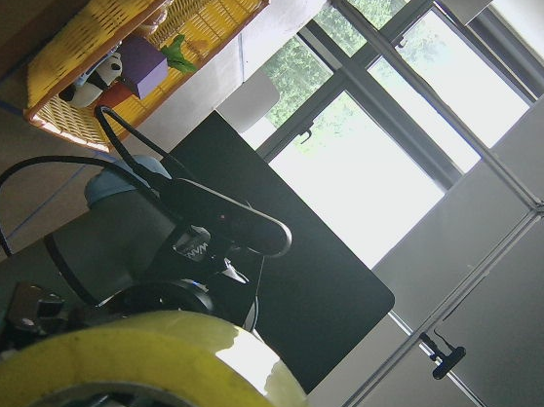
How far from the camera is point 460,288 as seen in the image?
1380 mm

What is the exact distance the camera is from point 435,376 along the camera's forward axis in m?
1.306

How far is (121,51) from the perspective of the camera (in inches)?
25.07

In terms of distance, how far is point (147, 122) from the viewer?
1.033 meters

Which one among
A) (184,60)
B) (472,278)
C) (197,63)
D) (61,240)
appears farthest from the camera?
(472,278)

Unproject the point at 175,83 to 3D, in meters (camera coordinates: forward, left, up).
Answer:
(0.803, 0.167, 0.210)

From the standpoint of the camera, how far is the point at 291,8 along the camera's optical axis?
3.853 ft

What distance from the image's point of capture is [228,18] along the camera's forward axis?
31.52 inches

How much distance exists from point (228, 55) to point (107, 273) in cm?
82.8

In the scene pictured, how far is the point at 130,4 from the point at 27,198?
1.589 ft

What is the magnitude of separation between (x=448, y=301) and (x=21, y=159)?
119.8cm

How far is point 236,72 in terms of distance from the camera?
4.122ft

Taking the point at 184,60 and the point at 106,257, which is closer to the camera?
the point at 106,257

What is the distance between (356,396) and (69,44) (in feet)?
3.939

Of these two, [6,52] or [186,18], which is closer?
[6,52]

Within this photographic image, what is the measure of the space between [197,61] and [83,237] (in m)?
0.503

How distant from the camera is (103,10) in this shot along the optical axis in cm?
53.9

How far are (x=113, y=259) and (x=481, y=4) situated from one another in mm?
1262

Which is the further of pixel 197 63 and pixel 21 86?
pixel 197 63

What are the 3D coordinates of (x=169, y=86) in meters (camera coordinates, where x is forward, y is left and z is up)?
(0.801, 0.179, 0.205)

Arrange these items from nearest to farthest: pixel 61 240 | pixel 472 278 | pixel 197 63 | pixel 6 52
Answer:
pixel 61 240
pixel 6 52
pixel 197 63
pixel 472 278

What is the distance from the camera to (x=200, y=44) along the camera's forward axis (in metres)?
0.795

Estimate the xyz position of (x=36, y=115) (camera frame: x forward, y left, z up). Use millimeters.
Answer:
(540, 275, 103)
